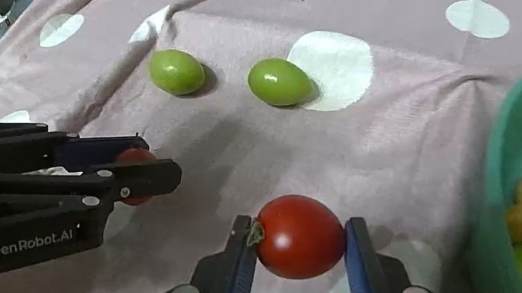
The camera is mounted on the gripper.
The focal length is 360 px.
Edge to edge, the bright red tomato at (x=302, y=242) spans 0.026 meters.
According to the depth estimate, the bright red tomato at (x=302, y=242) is 0.109 meters from the camera.
